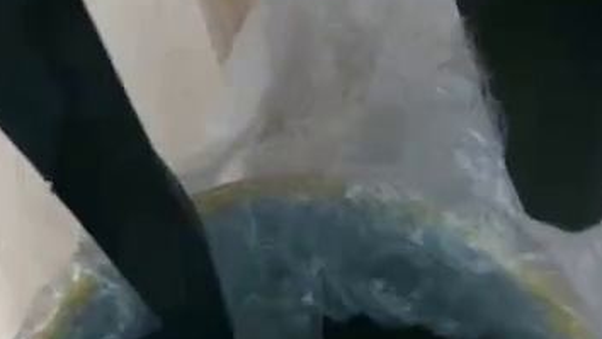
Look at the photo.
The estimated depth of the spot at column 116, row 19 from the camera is 7.5 inches.
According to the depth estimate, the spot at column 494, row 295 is 3.9 inches from the camera.
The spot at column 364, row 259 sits 3.9 inches from the camera.
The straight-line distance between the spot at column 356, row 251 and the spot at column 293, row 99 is 3.7 inches.
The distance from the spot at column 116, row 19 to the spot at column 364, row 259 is 5.4 inches.
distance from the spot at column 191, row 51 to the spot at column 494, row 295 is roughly 5.2 inches
